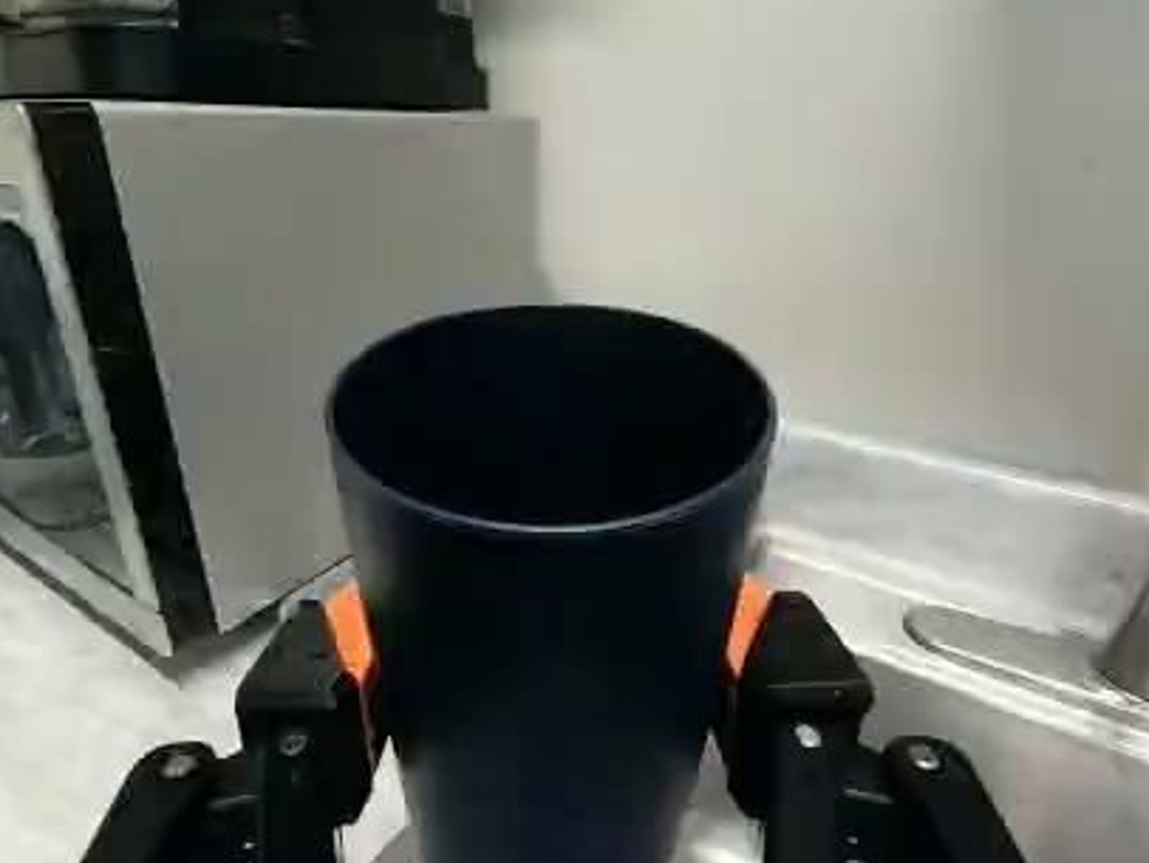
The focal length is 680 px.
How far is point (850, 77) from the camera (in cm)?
47.7
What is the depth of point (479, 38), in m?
0.62
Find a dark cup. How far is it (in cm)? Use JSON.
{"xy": [553, 468], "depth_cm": 15.3}
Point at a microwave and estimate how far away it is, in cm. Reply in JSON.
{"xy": [117, 292], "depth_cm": 31.8}
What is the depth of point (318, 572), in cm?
47.7
